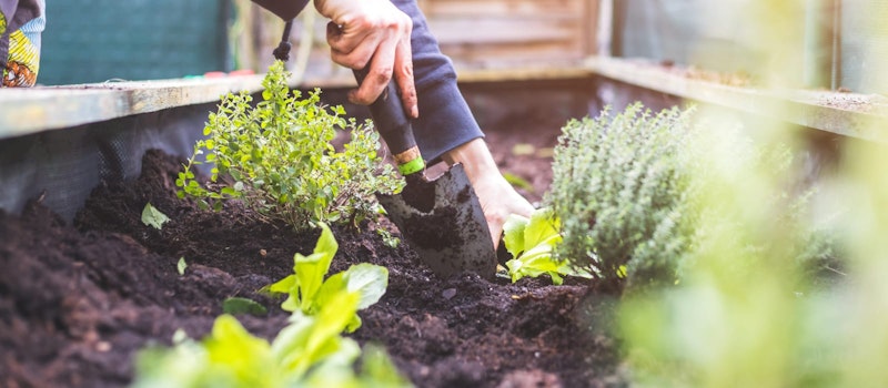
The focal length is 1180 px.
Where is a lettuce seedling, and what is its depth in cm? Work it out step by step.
Location: (328, 289)
Edges: (269, 286), (387, 282)
Size in the image = sqrt((387 - 269)^2 + (286 - 282)^2) = 118 px
Real size ≈ 10.1 cm
Distance = focal length * real size / size in the image = 1180 * 10.1 / 118 = 101.0 cm
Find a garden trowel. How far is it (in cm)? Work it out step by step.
Location: (433, 200)
Edges: (360, 71), (486, 277)
Size in the image = sqrt((486 - 360)^2 + (277 - 71)^2) = 241 px
Real size ≈ 24.5 cm
Distance = focal length * real size / size in the image = 1180 * 24.5 / 241 = 120.0 cm
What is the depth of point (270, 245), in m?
1.166
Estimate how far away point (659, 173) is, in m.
0.970
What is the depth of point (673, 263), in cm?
95.5
